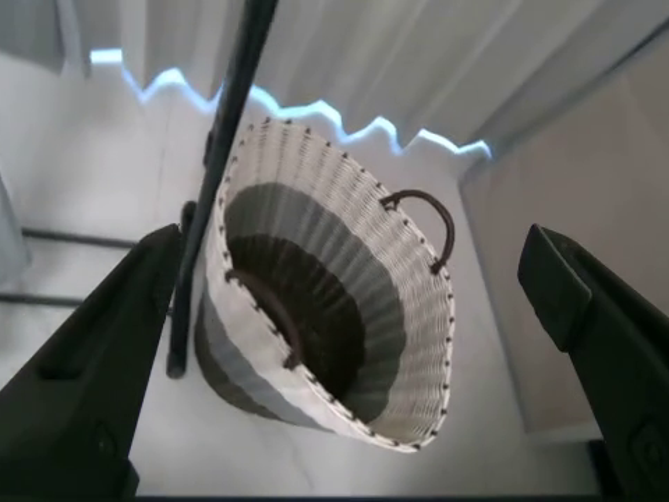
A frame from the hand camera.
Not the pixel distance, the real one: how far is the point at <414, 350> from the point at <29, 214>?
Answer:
Just about 827 mm.
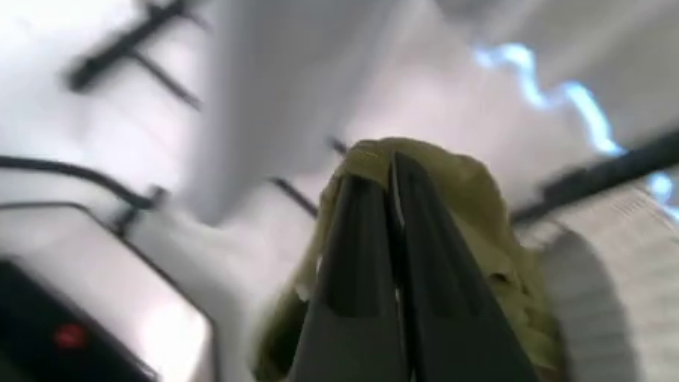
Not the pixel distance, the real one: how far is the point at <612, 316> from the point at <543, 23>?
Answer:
Just about 652 mm.
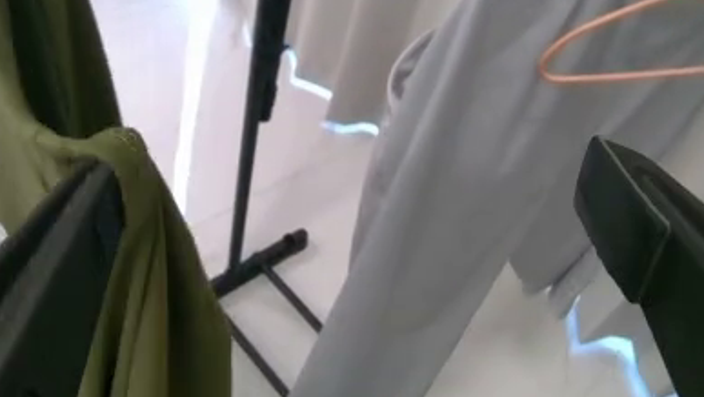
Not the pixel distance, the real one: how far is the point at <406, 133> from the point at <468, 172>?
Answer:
Just about 62 mm.
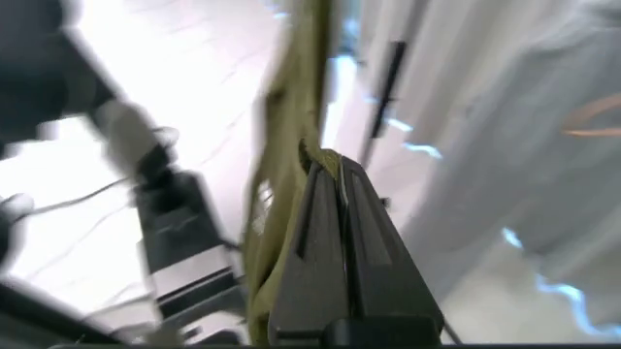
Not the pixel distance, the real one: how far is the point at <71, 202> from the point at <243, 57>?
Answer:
Just about 1292 mm.
